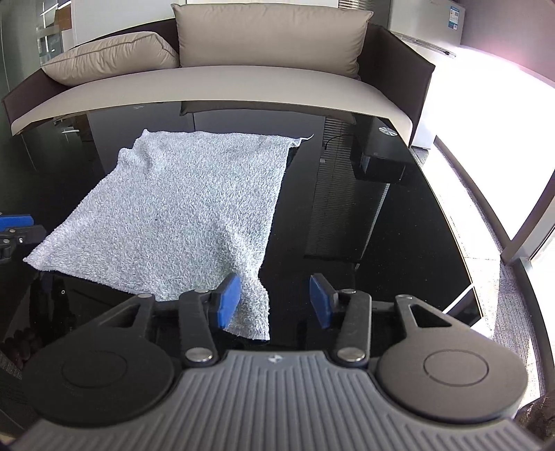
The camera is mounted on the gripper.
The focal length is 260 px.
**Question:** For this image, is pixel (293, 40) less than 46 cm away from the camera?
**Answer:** Nope

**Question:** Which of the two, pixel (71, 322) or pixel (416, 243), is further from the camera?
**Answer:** Pixel (416, 243)

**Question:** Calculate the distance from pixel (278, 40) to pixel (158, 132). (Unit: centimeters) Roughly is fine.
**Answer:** 87 cm

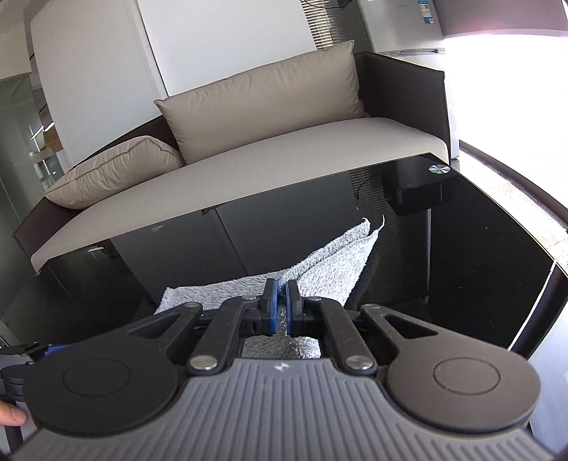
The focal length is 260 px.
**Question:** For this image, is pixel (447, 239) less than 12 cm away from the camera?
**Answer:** Nope

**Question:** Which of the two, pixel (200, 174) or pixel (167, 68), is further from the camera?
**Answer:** Pixel (167, 68)

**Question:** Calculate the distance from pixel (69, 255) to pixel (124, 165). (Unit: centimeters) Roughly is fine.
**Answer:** 61 cm

